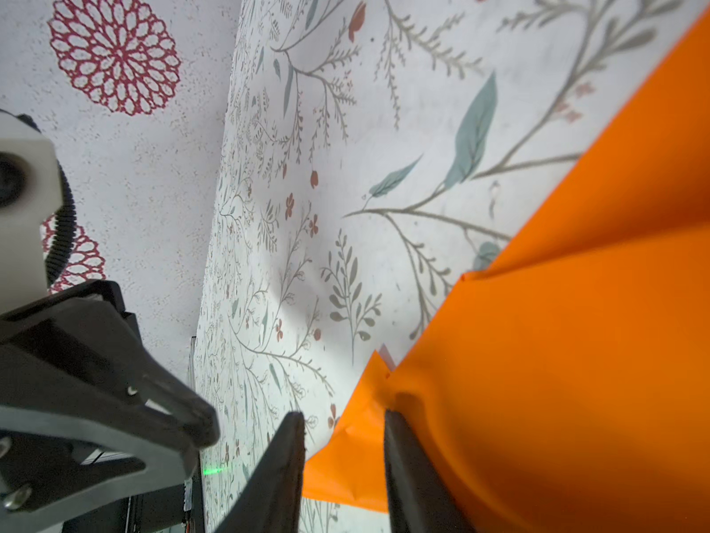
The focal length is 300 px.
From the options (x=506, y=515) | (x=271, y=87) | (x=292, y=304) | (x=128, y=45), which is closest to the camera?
(x=506, y=515)

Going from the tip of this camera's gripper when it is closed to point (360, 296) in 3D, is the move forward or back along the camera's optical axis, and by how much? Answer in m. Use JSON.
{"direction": "forward", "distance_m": 0.028}

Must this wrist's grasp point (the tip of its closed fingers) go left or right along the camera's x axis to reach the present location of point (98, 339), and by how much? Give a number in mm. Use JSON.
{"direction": "left", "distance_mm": 99}

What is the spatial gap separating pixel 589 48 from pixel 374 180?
0.07 m

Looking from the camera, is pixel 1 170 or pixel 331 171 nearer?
pixel 1 170

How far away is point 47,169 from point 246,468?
23.1 centimetres

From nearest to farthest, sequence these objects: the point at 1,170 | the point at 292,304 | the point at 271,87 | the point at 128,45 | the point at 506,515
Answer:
the point at 506,515, the point at 1,170, the point at 292,304, the point at 271,87, the point at 128,45

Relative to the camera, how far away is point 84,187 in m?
0.49

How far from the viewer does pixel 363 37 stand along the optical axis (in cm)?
13.6

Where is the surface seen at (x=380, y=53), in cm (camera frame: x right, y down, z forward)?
(1.0, -8.4, 12.4)

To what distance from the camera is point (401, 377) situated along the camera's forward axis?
0.314 feet

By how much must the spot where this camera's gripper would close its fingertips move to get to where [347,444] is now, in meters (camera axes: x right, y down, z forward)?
(0.001, 0.017, 0.022)

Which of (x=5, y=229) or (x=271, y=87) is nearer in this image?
(x=5, y=229)

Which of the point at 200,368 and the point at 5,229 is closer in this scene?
the point at 5,229

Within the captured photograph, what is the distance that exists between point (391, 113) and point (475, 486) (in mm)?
113

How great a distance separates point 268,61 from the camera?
28.3 cm

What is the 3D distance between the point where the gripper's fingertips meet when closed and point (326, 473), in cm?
4.0

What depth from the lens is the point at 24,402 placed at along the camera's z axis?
0.292 ft

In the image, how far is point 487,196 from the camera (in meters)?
0.08

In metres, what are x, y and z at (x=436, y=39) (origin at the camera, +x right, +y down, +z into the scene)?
(0.027, -0.070, 0.097)

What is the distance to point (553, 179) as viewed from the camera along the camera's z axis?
65 mm

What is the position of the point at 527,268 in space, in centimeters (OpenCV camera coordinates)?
(3.7, 0.0, 6.5)

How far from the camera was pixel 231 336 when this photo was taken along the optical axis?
32.4 centimetres

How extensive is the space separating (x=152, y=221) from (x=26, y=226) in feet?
1.76

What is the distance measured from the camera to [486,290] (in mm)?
73

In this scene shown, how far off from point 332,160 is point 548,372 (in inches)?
5.02

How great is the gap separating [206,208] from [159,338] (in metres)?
0.29
